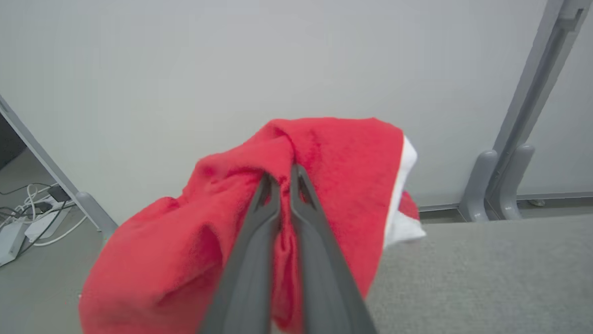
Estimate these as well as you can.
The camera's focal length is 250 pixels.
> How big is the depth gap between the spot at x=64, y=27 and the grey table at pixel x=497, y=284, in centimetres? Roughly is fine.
Along the optical axis, the spot at x=64, y=27 is offset behind the grey table at pixel x=497, y=284 by 18 cm.
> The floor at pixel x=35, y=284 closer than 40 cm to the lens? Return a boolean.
False
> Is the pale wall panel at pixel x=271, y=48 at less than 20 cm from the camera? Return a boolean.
False
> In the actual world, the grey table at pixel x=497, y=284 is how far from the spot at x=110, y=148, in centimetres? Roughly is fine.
Measured in 3D, the distance from the grey table at pixel x=497, y=284 to the spot at x=110, y=148 is 71 cm.
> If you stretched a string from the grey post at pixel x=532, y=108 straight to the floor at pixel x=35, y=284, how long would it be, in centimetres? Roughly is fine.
Measured point to point, the grey post at pixel x=532, y=108 and the floor at pixel x=35, y=284 are 134 cm apart.
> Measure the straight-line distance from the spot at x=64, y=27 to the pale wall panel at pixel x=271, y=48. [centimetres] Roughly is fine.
In the real scene, the spot at x=64, y=27 and the pale wall panel at pixel x=271, y=48 are separated by 36 cm, point to point.
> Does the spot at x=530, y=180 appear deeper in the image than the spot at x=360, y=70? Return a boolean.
True
